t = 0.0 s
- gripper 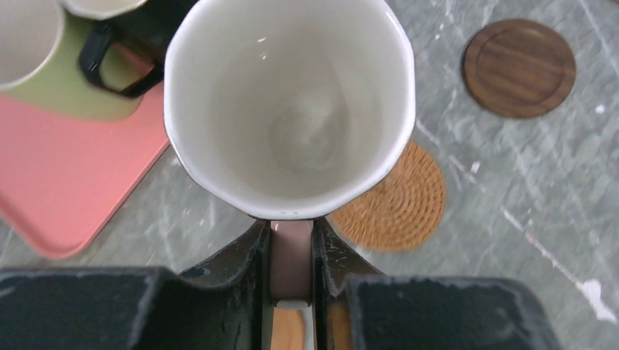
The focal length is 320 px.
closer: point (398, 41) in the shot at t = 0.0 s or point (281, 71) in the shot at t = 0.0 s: point (398, 41) in the shot at t = 0.0 s
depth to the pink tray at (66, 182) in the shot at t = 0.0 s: 29.4 cm
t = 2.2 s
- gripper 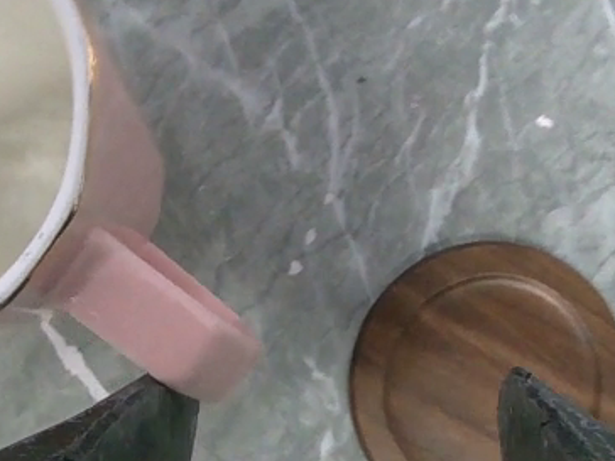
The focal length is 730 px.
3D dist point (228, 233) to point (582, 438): 14.9 cm
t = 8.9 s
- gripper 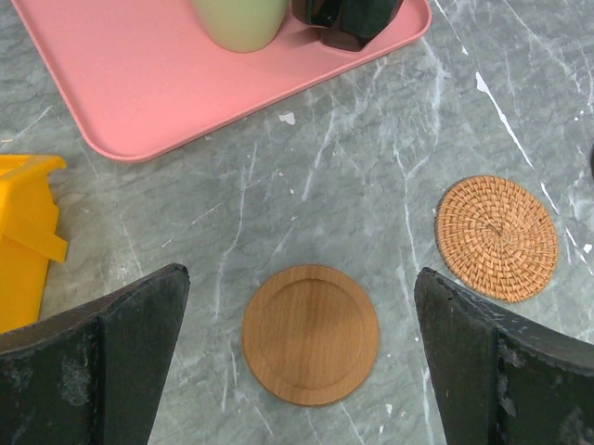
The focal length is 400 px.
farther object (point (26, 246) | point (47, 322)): point (26, 246)
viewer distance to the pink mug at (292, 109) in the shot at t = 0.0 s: 15.5 cm
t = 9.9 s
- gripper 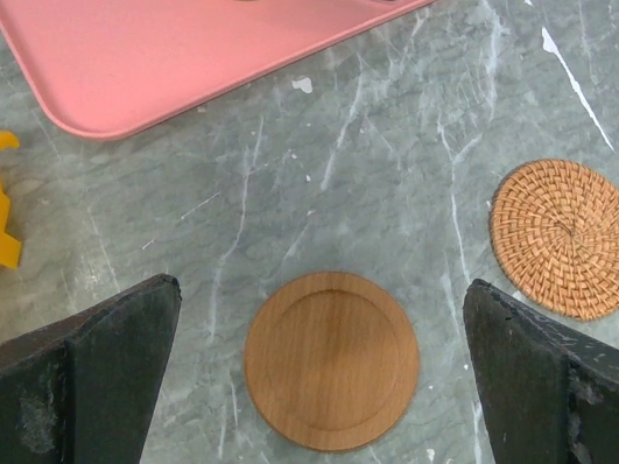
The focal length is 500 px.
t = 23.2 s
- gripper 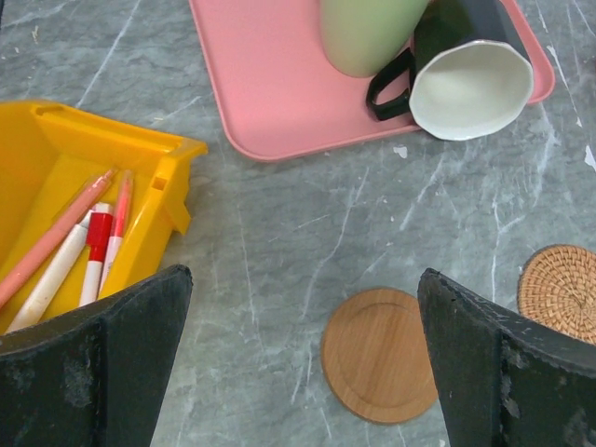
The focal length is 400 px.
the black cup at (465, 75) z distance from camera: 30.8 cm
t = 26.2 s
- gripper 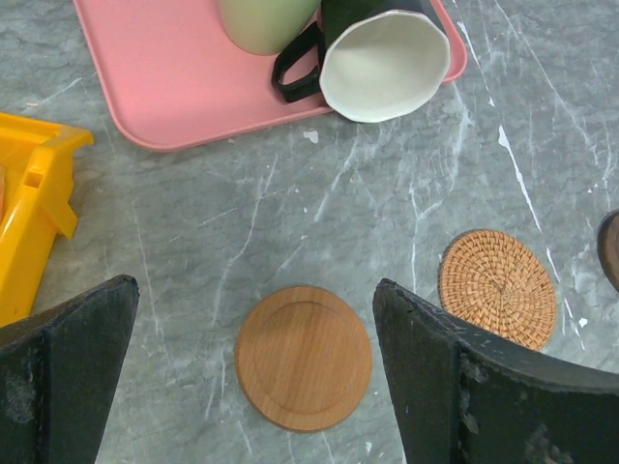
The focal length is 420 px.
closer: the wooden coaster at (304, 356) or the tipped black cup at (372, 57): the wooden coaster
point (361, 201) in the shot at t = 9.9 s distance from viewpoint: 29.2 cm
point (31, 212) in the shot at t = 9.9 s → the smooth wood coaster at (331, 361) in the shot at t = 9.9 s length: 17.6 cm
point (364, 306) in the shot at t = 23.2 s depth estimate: 28.5 cm
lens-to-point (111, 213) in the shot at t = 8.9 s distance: 28.0 cm
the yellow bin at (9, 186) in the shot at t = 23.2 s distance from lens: 26.6 cm
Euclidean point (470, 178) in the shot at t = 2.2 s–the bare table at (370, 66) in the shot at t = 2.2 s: 4.7 cm
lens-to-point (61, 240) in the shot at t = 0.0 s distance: 28.6 cm
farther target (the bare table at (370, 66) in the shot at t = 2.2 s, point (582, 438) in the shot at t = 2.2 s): the bare table at (370, 66) in the shot at t = 2.2 s
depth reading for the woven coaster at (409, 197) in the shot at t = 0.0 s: 25.8 cm
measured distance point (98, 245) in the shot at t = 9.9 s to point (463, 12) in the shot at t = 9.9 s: 27.8 cm
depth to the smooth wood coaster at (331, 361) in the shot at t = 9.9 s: 25.8 cm
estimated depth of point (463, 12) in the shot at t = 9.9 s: 33.9 cm
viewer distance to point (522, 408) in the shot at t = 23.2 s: 7.0 cm
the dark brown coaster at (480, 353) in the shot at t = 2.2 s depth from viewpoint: 22.2 cm
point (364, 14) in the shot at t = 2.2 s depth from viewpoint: 23.6 cm
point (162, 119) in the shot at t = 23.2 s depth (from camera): 32.8 cm
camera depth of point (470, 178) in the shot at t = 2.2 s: 23.2 cm
